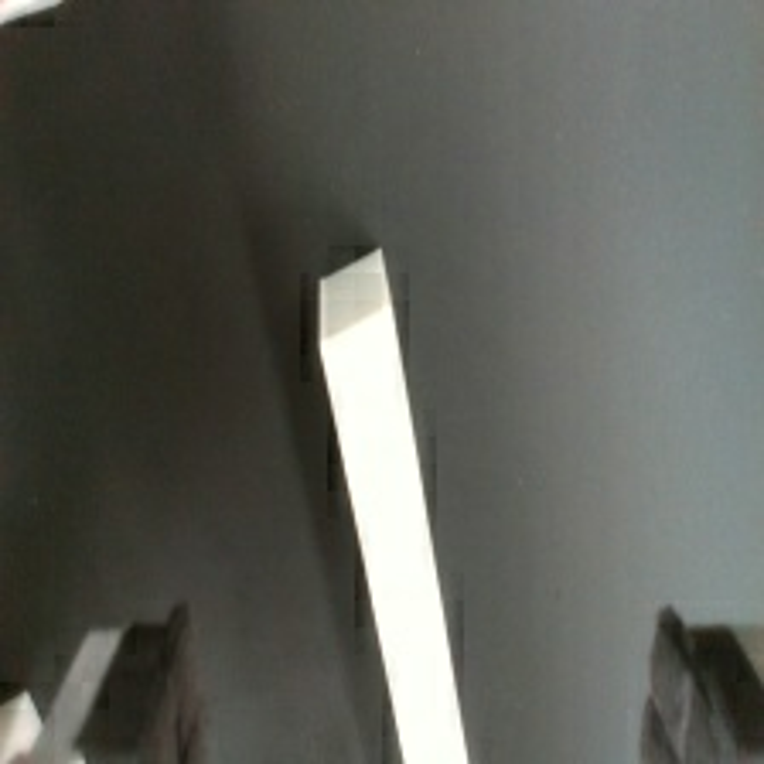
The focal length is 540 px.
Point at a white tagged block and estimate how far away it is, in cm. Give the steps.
Location: (363, 363)
Opposite edges: (355, 517), (426, 505)
Span in pixels = sqrt((426 - 355)^2 + (517 - 505)^2) = 72 px
Physical span ≈ 2.1 cm
Distance = focal length * physical span / span in pixels = 540 * 2.1 / 72 = 15.8 cm
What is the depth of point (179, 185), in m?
0.161
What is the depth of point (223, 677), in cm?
20.4
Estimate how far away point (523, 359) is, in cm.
18.6
